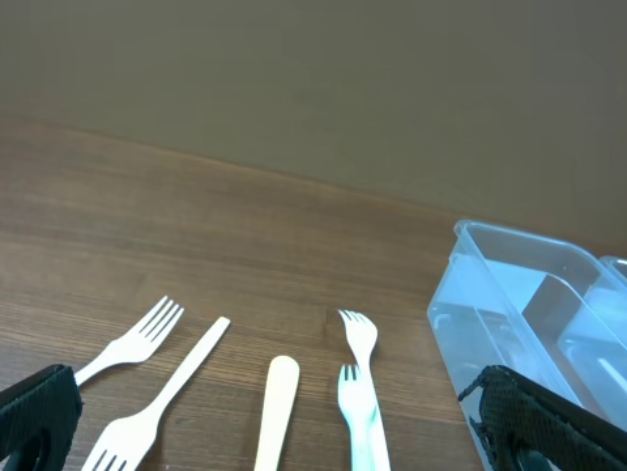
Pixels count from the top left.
(1) remaining TCP advance to the long white handle @ (200, 351)? Don't use digits.
Solution: seven inches
(2) So how far away from us is the container @ (534, 312) in this picture? Don't use digits.
Solution: sixteen inches
(3) gripper to the container @ (534, 312): go left or go right?
Solution: right
(4) Should the hand be moved left or right to match up with the long white handle @ (200, 351)?
Solution: left
